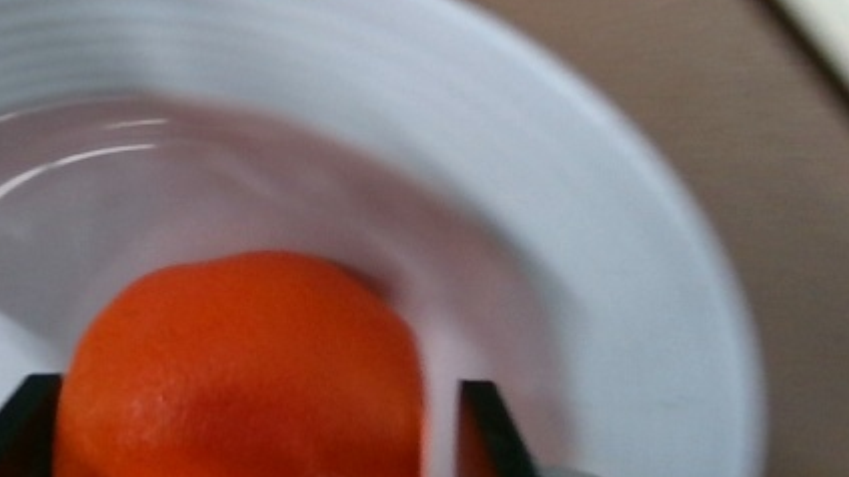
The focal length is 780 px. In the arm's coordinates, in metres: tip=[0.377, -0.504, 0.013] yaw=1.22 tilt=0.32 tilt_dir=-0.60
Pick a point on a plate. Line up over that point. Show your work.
Plate: at (265, 51)
Where the gripper would land: (271, 380)
Error right in the picture ≈ 0.003 m
Error up in the picture ≈ 0.081 m
Picture right, in the arm's axes = (cos(yaw), sin(yaw)) = (cos(1.22), sin(1.22)) = (0.344, 0.939)
Picture up, in the arm's axes = (-sin(yaw), cos(yaw)) = (-0.939, 0.344)
Move = error right · picture right + error up · picture up = 0.003 · (0.344, 0.939) + 0.081 · (-0.939, 0.344) = (-0.075, 0.031) m
Target = tip + move = (0.377, -0.504) + (-0.075, 0.031) = (0.302, -0.473) m
Distance to move = √((-0.075)² + 0.031²) = 0.081 m
Lined up already (within 0.02 m)? 0.081 ≥ 0.02, so no
